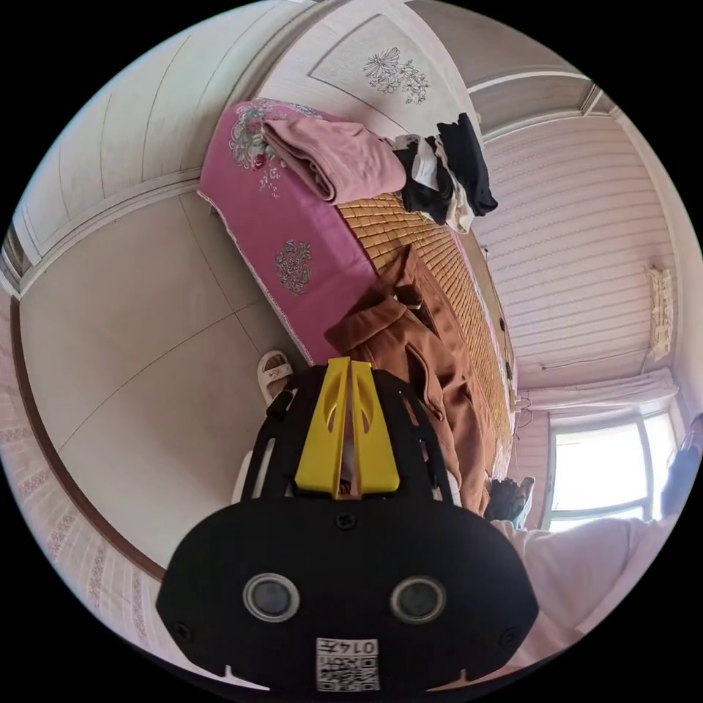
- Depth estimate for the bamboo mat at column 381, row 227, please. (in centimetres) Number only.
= 43.0
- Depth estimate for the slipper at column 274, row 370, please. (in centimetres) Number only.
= 71.2
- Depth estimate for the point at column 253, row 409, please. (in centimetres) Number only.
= 67.3
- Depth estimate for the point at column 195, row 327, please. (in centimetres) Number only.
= 57.3
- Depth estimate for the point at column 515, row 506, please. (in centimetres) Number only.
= 66.0
